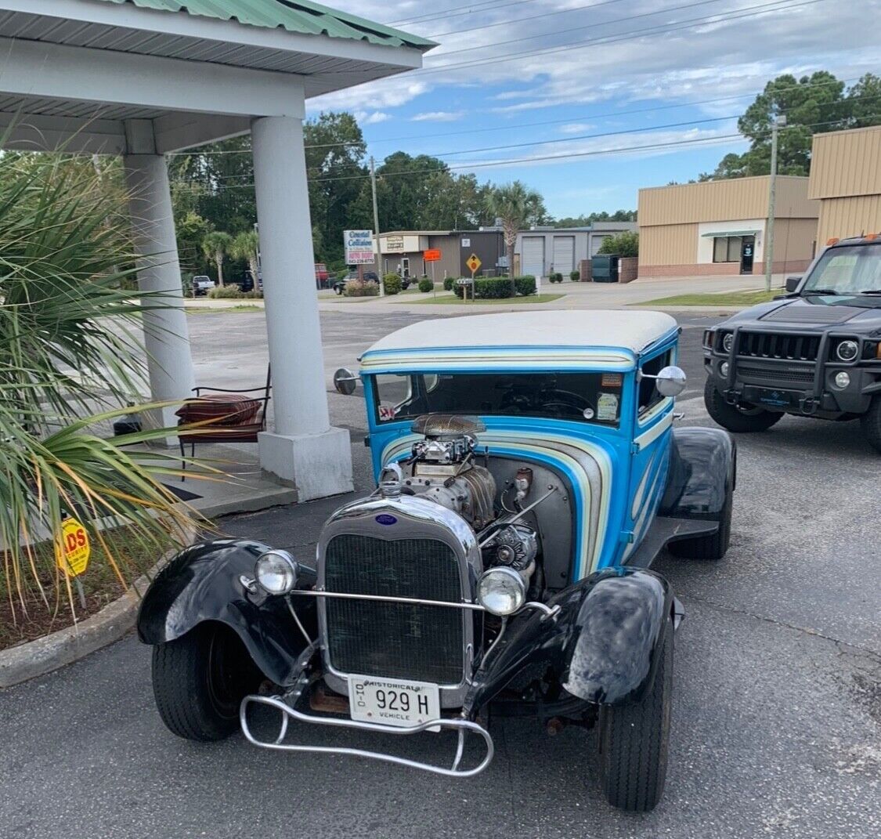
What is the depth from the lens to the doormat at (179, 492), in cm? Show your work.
Edges: (161, 483), (201, 498)
Real size parallel to the image plane ~ 35.3 cm
Apparent size = sqrt((201 - 161)**2 + (498 - 483)**2) = 43 px
Focal length ~ 790 px
Depth = focal length * real size / apparent size = 790 * 35.3 / 43 = 648.5 cm
